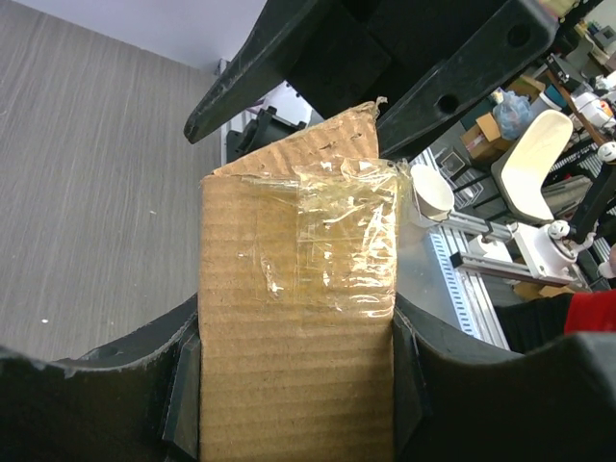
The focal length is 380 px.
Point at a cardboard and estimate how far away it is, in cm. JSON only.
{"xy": [298, 370], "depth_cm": 9.1}
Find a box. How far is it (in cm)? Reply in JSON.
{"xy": [484, 143], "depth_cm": 304.1}
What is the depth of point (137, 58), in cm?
66.2
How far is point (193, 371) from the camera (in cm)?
8.5
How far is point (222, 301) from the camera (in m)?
0.09
